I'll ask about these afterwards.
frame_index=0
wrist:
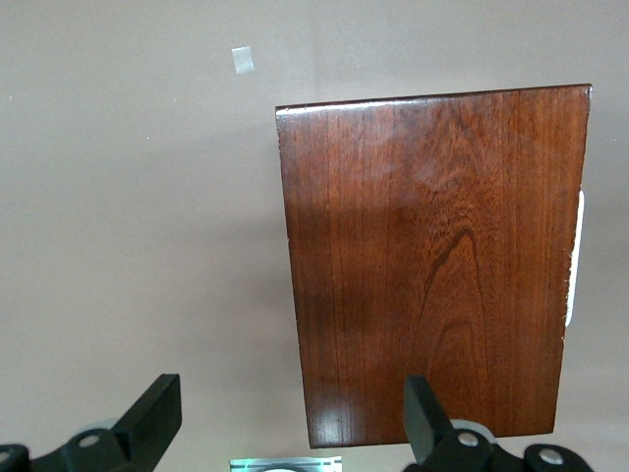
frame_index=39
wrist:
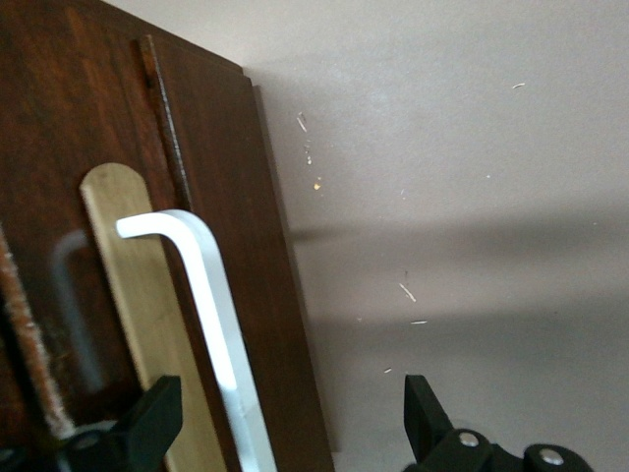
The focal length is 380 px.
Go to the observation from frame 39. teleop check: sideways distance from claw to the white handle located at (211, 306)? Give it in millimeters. left: 28
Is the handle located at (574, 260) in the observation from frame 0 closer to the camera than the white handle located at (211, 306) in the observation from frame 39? no
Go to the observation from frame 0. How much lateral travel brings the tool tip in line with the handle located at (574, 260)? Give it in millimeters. right: 243
